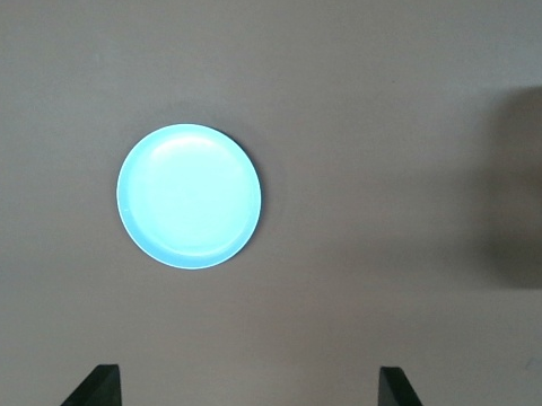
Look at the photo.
How far is pixel x=306, y=23 from where the picture was taken?
Approximately 53.0 centimeters.
What's the distance to pixel x=32, y=144 from the camera position?
Roughly 57.7 centimeters from the viewpoint.
Is pixel x=243, y=244 farther from the camera than pixel x=401, y=378, or is it the other way around?
pixel x=243, y=244
How far into the scene is pixel x=521, y=184, counting from the camera?
Roughly 54.0 centimeters from the viewpoint.
distance pixel x=34, y=91 and pixel x=306, y=23
roughly 35.3 centimeters
How far from the camera would you say pixel x=34, y=91 is?
56.6 centimeters or so.
